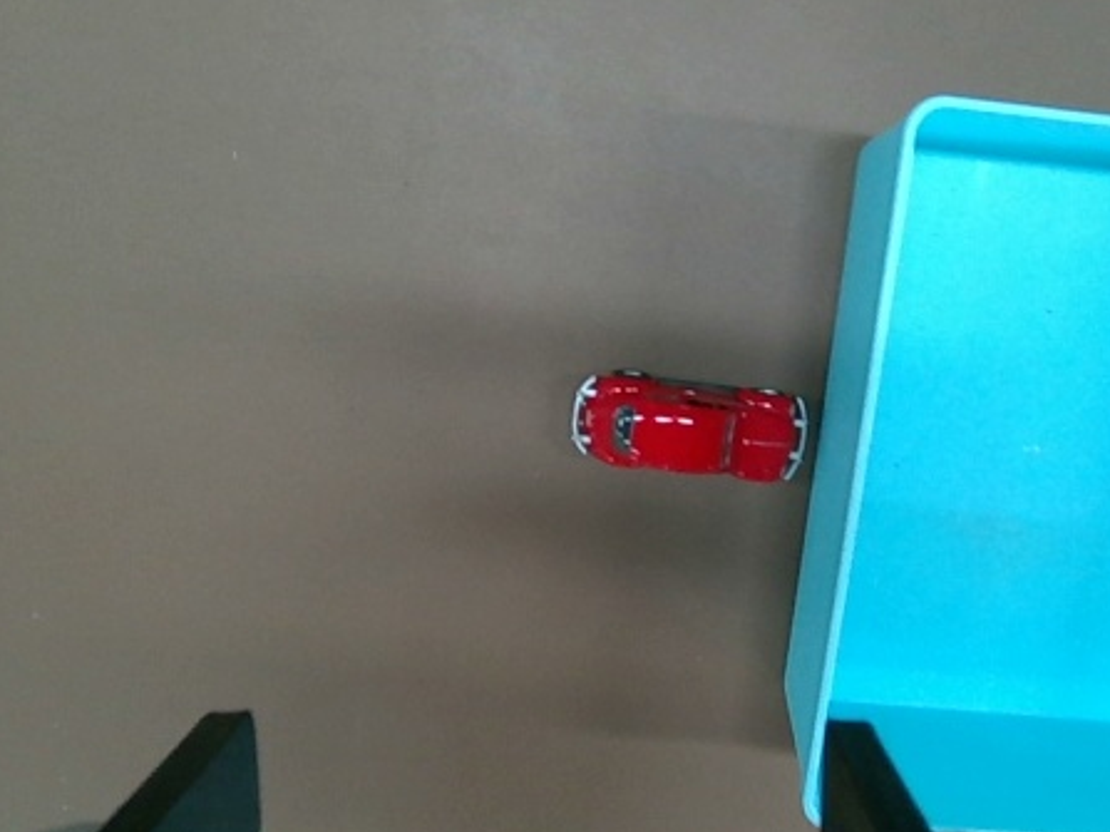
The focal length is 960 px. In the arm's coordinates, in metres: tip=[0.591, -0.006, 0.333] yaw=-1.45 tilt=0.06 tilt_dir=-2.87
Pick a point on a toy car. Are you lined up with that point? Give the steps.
Toy car: pixel (636, 420)
Spot straight below the gripper: (578, 404)
Offset right in the picture ≈ 0.029 m
Offset up in the picture ≈ -0.005 m
Picture right, in the arm's axes = (cos(yaw), sin(yaw)) = (cos(-1.45), sin(-1.45)) = (0.121, -0.993)
Picture up, in the arm's axes = (-sin(yaw), cos(yaw)) = (0.993, 0.121)
Move = offset right × picture right + offset up × picture up = 0.029 × (0.121, -0.993) + (-0.005) × (0.993, 0.121) = (-0.001, -0.029) m
Goal = tip + move = (0.591, -0.006) + (-0.001, -0.029) = (0.590, -0.035) m
Distance to move = √((-0.001)² + (-0.029)²) = 0.029 m
Lined up (within 0.02 m)? 0.029 ≥ 0.02, so no
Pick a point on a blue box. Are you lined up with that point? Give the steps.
Blue box: pixel (1098, 569)
Spot straight below the gripper: (578, 404)
Offset right in the picture ≈ 0.279 m
Offset up in the picture ≈ -0.098 m
Picture right, in the arm's axes = (cos(yaw), sin(yaw)) = (cos(-1.45), sin(-1.45)) = (0.121, -0.993)
Picture up, in the arm's axes = (-sin(yaw), cos(yaw)) = (0.993, 0.121)
Move = offset right × picture right + offset up × picture up = 0.279 × (0.121, -0.993) + (-0.098) × (0.993, 0.121) = (-0.064, -0.289) m
Goal = tip + move = (0.591, -0.006) + (-0.064, -0.289) = (0.527, -0.295) m
Distance to move = √((-0.064)² + (-0.289)²) = 0.296 m
Lined up (within 0.02 m)? 0.296 ≥ 0.02, so no
